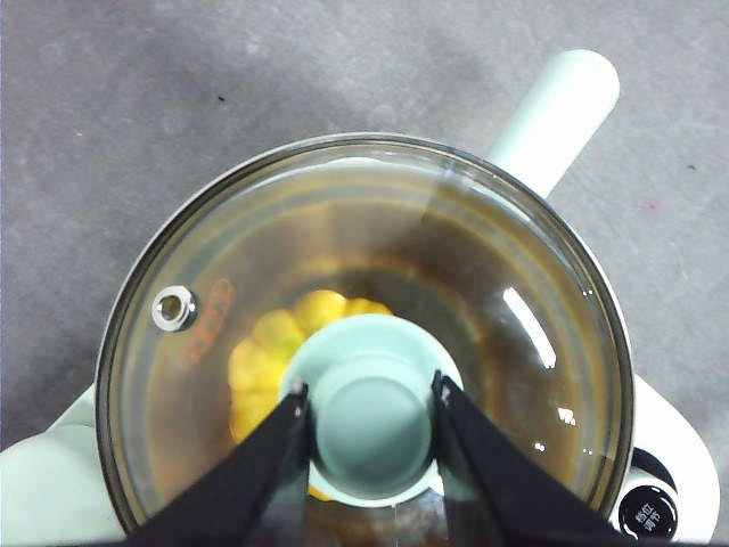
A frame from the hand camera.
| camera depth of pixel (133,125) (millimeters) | 312 |
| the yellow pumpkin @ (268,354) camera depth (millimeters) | 156 |
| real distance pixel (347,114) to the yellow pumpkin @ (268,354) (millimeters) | 203 |
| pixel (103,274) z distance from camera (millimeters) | 298 |
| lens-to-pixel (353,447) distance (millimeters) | 102 |
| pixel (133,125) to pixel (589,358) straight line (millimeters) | 283 |
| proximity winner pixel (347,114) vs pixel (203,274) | pixel (203,274) |
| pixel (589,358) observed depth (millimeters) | 161 |
